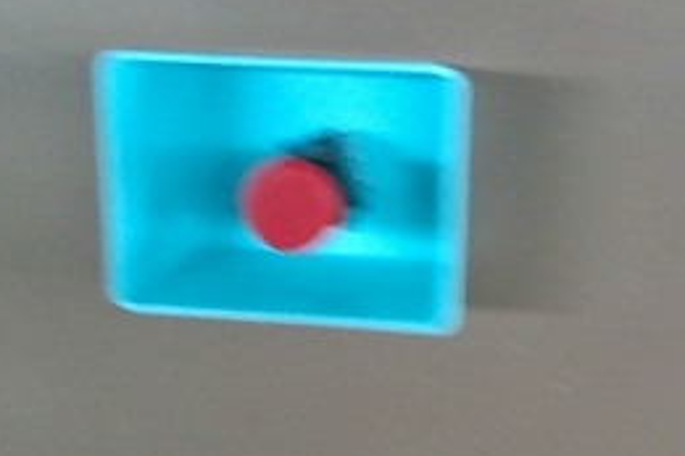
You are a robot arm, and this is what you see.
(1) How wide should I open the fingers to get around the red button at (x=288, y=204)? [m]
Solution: 0.037 m wide.
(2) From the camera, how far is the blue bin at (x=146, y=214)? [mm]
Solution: 441 mm, roughly.
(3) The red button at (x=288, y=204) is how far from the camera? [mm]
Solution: Looks like 400 mm.
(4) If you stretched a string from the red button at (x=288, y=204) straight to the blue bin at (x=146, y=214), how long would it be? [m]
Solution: Roughly 0.081 m.
